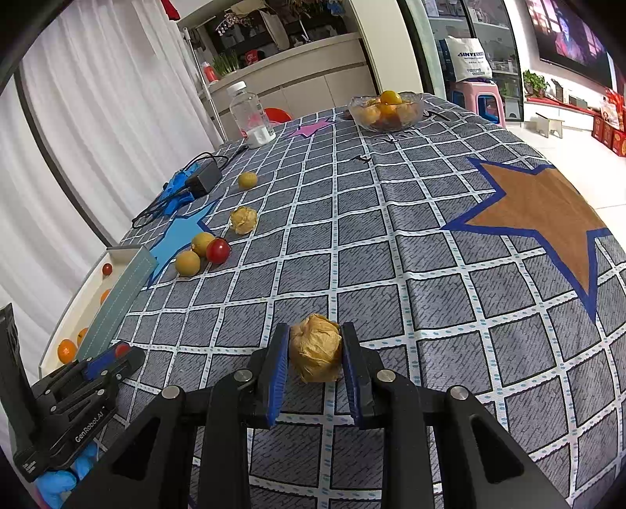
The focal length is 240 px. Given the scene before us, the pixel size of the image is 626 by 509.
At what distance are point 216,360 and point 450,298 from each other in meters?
0.152

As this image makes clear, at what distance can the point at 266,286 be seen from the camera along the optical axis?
0.578 feet

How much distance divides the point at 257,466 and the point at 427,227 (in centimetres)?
18.8

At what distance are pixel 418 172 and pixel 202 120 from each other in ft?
5.393

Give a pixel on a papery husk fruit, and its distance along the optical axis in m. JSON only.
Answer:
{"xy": [316, 349], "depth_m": 0.101}

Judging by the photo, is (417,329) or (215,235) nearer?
(417,329)

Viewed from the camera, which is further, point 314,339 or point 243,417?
point 314,339

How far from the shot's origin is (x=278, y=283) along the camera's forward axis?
0.569 feet

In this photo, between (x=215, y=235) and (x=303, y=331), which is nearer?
(x=303, y=331)

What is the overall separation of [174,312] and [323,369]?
16.4 centimetres

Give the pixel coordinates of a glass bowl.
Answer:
[385,112]

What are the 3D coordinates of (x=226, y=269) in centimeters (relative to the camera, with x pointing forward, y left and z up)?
(20.9, 8.1, -0.2)

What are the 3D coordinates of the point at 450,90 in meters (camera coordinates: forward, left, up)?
(1.113, -0.914, 1.203)

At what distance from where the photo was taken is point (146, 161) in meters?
0.795

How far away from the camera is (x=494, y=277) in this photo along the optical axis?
0.385ft

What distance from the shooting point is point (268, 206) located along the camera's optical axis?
0.260 m

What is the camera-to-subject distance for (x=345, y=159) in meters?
0.281

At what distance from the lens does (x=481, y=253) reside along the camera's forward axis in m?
0.131

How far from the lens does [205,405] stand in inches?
2.48
